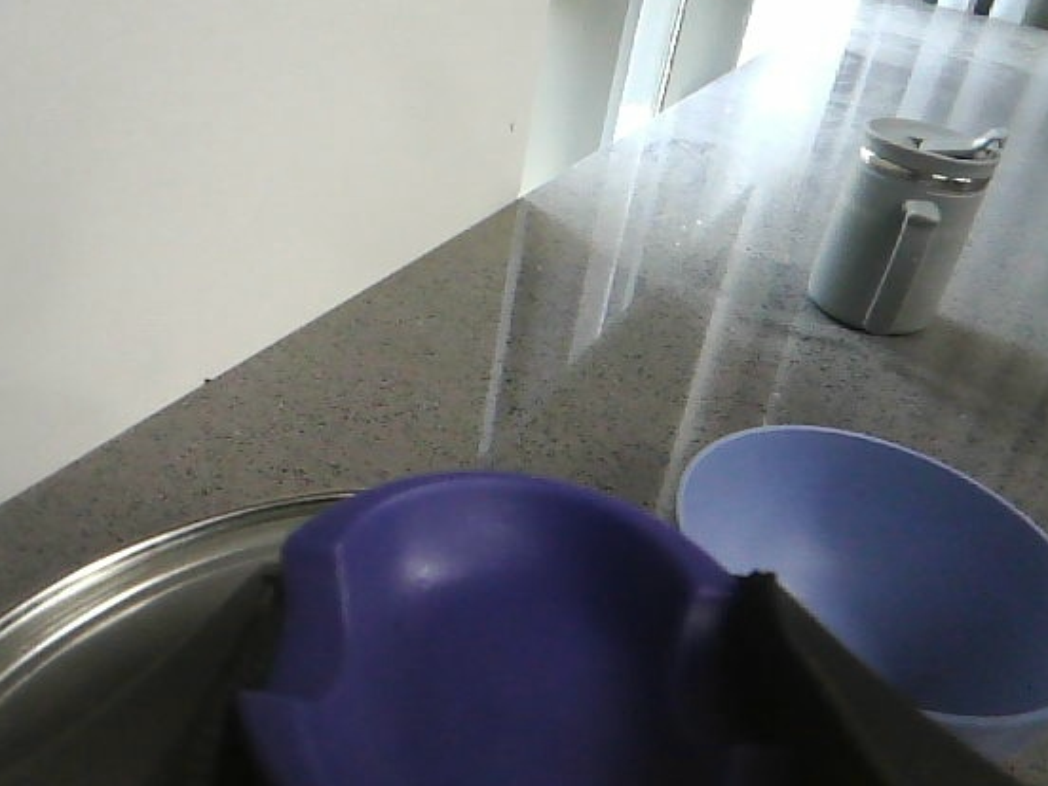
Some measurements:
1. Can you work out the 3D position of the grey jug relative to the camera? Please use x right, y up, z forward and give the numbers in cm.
(24.3, 10.6, 58.5)
